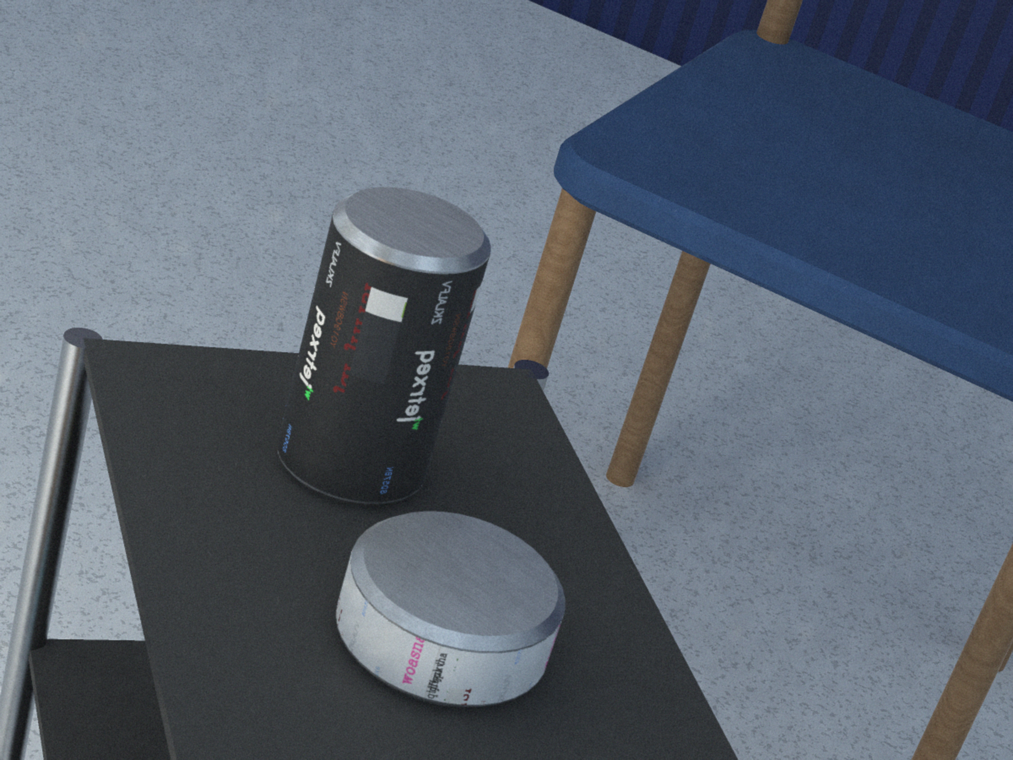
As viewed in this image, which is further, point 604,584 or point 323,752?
point 604,584

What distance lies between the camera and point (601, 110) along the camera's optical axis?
2.760 m

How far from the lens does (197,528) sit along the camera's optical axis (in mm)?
837

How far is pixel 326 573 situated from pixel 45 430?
1026mm

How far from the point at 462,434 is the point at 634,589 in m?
0.120

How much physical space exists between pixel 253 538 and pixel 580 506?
15.9 centimetres

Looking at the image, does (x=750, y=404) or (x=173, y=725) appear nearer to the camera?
(x=173, y=725)

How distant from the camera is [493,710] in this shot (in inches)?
31.00

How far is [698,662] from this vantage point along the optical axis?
176.3cm

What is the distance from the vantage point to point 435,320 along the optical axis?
83.4 cm

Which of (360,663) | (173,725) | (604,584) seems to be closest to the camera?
(173,725)

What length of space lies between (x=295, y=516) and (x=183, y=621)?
0.091m

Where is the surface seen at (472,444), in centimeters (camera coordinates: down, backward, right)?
(2.9, -94.5, -1.6)

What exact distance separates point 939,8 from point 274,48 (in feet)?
2.919

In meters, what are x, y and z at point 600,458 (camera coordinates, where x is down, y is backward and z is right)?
(0.076, -2.004, 0.091)

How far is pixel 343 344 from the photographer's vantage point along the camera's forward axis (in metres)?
0.841

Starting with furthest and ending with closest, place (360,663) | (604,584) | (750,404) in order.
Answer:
(750,404), (604,584), (360,663)

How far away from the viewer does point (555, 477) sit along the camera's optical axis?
0.939m

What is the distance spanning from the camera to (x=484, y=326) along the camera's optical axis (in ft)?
7.116

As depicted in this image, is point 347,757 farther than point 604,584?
No

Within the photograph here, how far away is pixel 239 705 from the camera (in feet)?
2.469

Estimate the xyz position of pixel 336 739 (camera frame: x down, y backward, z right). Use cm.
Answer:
(13.0, -75.1, -6.1)

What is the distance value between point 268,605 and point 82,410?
0.189 m
